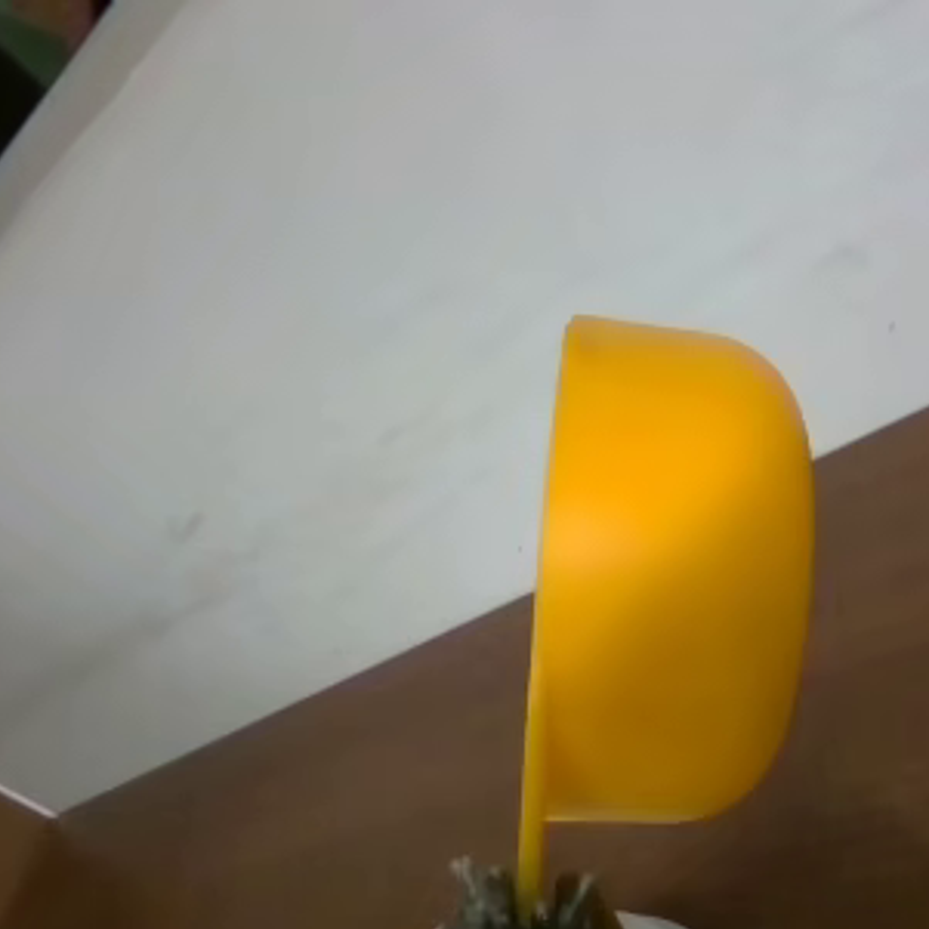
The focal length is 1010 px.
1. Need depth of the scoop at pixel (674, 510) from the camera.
101 mm
